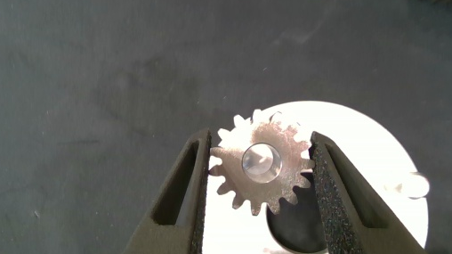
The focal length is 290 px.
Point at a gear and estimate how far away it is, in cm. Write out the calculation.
Position in the image: (258, 179)
Opposite edges: (259, 211), (263, 114)
Apparent size = √((263 - 259)² + (211 - 114)²) = 97 px
Physical size ≈ 3.8 cm
Depth = focal length · physical size / apparent size = 290 · 3.8 / 97 = 11.4 cm
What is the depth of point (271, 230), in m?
0.180
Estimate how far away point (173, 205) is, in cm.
8.7
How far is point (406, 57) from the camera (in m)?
0.182
